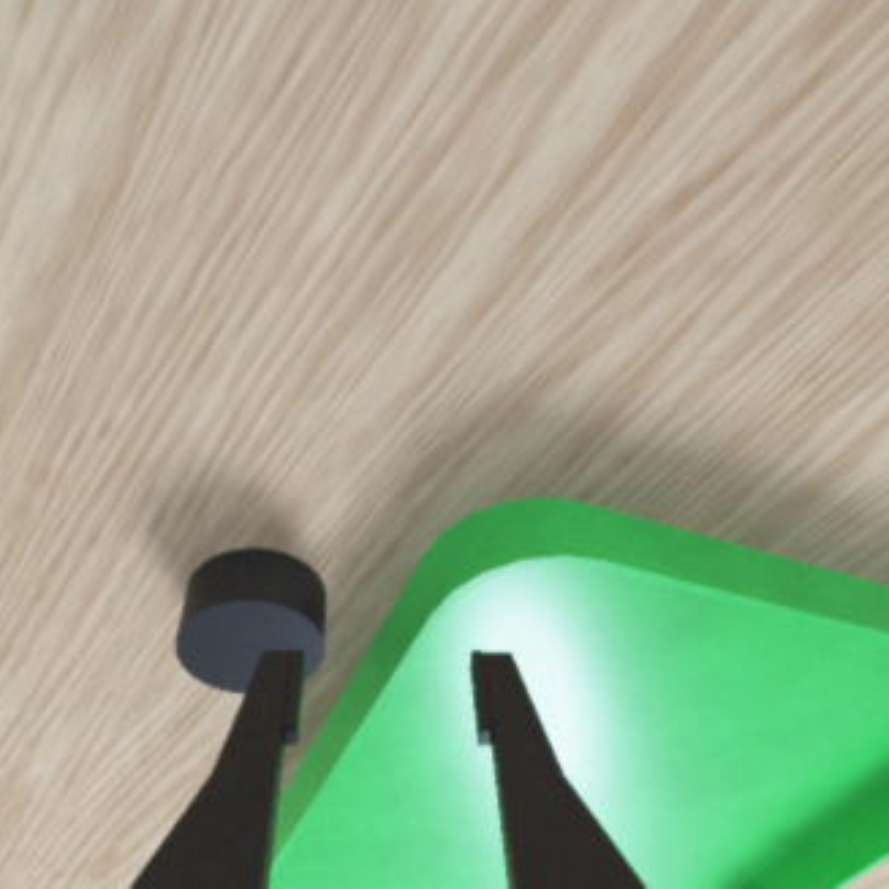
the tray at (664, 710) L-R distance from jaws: right by 0.095m
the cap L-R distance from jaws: left by 0.035m
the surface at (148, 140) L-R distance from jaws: left by 0.047m
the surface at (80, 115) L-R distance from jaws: left by 0.059m
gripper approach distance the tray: 0.063m
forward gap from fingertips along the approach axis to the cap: 0.042m
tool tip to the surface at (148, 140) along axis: 0.060m
